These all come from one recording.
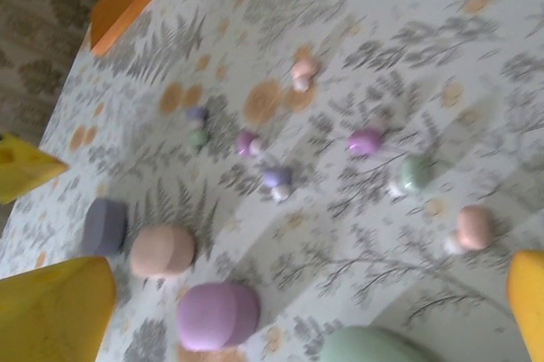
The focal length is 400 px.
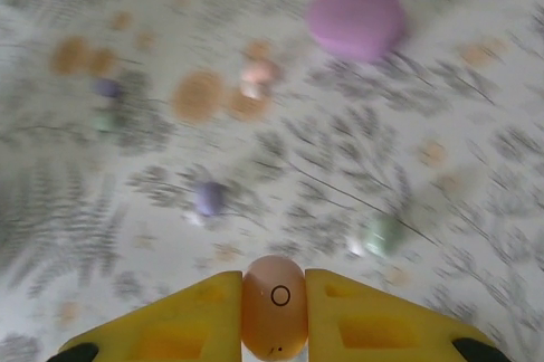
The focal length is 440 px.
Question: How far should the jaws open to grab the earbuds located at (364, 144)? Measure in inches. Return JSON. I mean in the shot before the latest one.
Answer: {"answer_in": 0.8}

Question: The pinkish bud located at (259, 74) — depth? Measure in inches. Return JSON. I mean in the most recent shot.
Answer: {"answer_in": 11.1}

